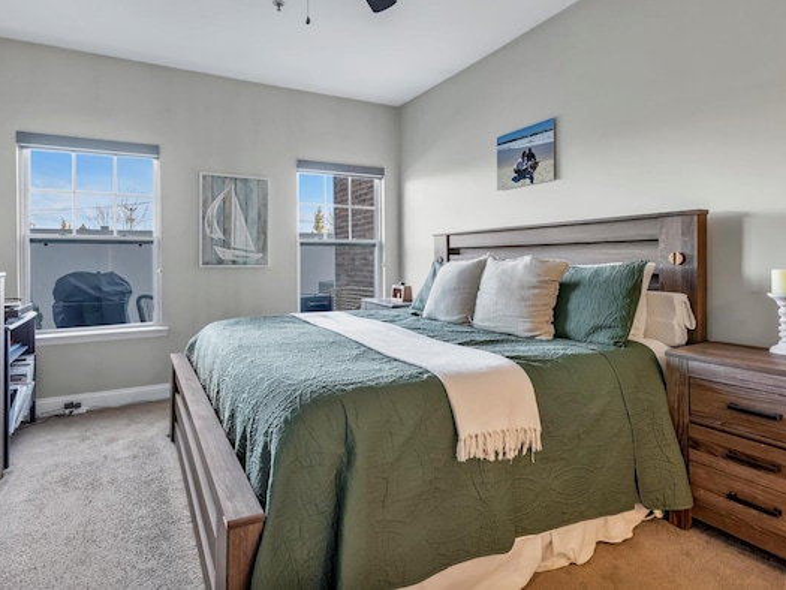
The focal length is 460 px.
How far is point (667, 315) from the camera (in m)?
2.16
